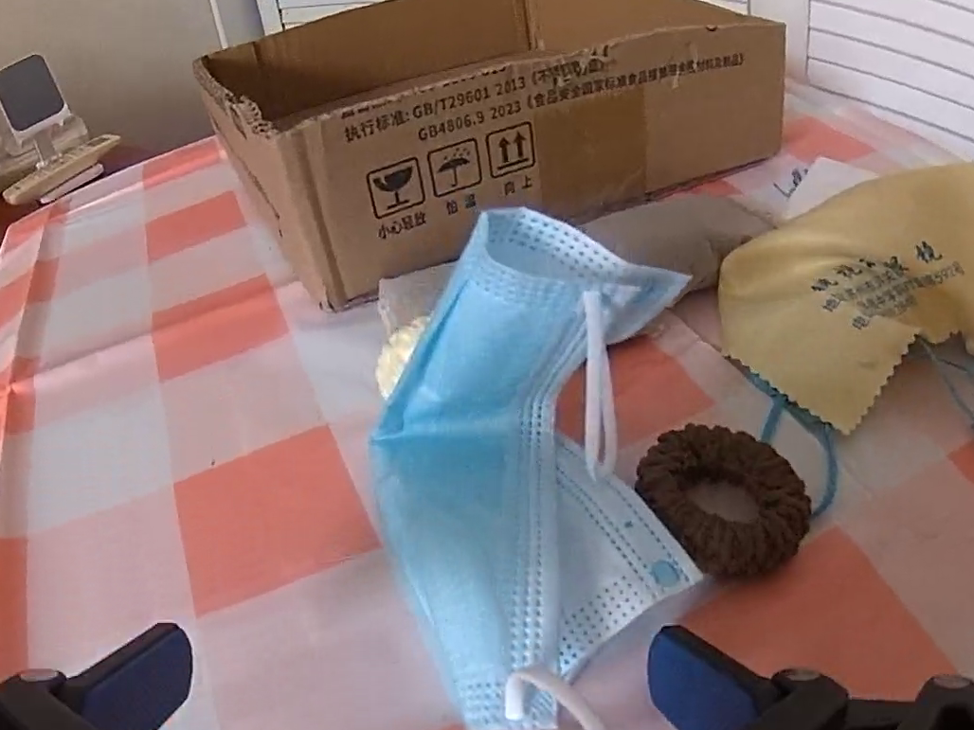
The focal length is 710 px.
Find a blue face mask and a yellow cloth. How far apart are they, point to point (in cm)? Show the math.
Blue face mask: at (527, 556), depth ≈ 15.5 cm
Yellow cloth: at (827, 299), depth ≈ 19.6 cm
Gap in the image plane ≈ 13.0 cm
Depth gap = 19.6 − 15.5 = 4.1 cm
Distance = √(gap in the image plane² + depth gap²) = √(13.0² + 4.1²) = 13.6 cm
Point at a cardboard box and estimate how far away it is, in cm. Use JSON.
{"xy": [369, 129], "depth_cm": 22.1}
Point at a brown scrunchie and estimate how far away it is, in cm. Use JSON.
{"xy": [691, 457], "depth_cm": 17.7}
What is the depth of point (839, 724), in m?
0.079
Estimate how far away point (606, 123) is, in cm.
25.6
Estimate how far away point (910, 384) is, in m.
0.193
